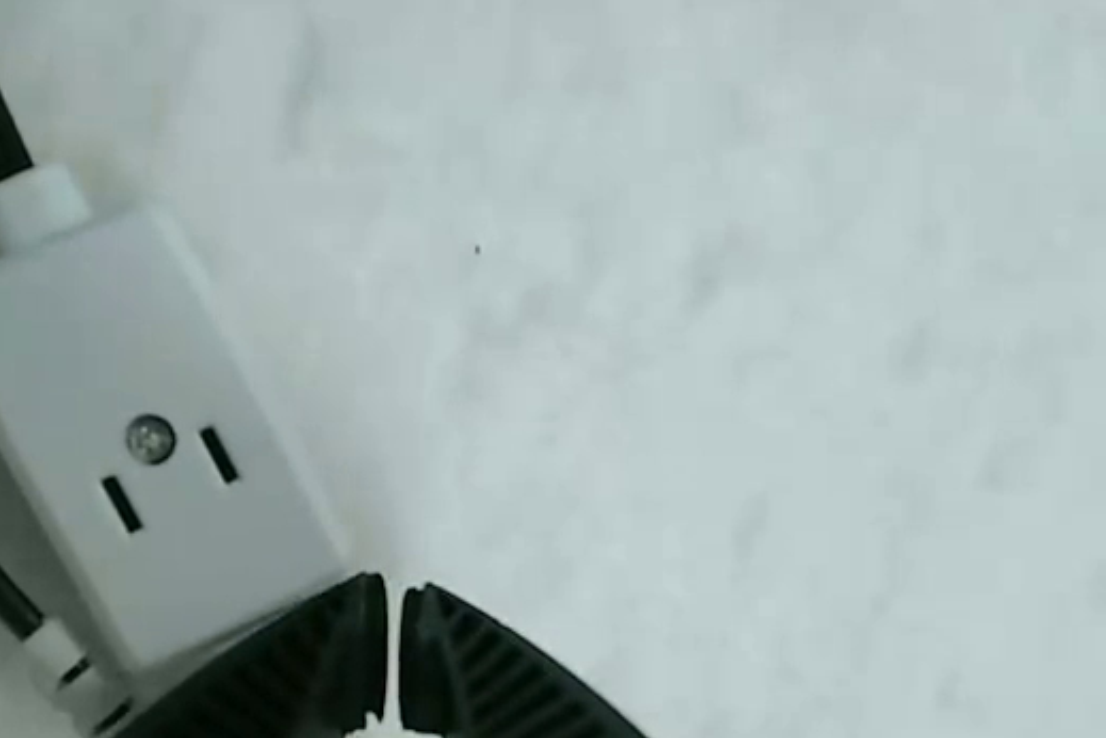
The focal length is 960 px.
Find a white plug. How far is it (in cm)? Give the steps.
Pixel: (184, 517)
Opposite edges: (6, 185), (243, 628)
Apparent span = sqrt((243 - 6)^2 + (628 - 185)^2) = 502 px
True span ≈ 6.0 cm
Distance from the camera = focal length * true span / apparent span = 960 * 6.0 / 502 = 11.5 cm
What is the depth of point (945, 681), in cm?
15.1
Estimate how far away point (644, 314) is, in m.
0.138
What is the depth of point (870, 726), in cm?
14.8
